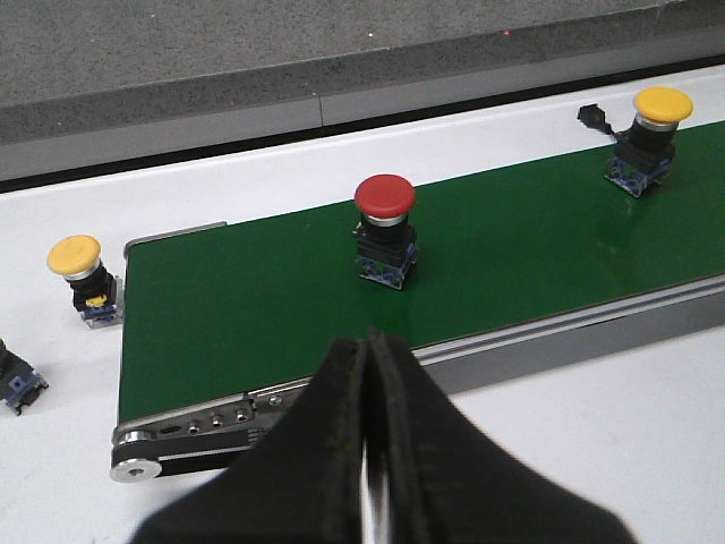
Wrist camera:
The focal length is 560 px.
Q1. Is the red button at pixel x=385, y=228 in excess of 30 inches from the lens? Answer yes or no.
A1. No.

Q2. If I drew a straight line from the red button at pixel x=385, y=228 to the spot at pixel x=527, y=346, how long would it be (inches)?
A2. 5.1

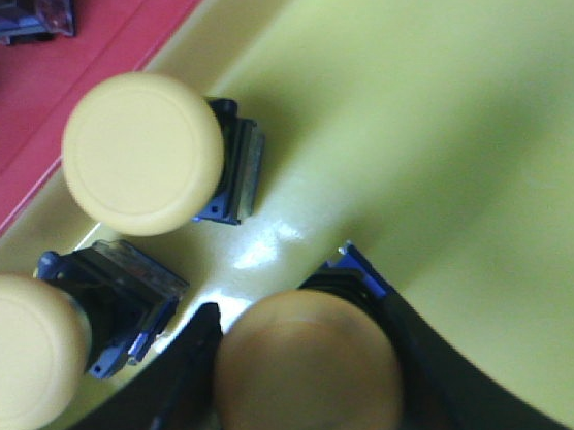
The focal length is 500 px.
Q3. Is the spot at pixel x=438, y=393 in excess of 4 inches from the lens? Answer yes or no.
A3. No.

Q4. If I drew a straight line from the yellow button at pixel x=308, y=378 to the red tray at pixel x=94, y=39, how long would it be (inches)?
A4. 6.5

